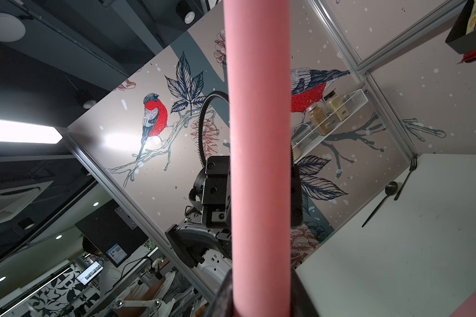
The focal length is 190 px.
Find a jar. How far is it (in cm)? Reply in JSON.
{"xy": [333, 103], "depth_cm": 69.4}
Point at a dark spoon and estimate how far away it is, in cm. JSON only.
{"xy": [392, 186], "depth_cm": 70.6}
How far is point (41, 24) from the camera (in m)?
1.671
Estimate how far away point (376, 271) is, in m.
0.526
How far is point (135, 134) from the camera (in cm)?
73.3
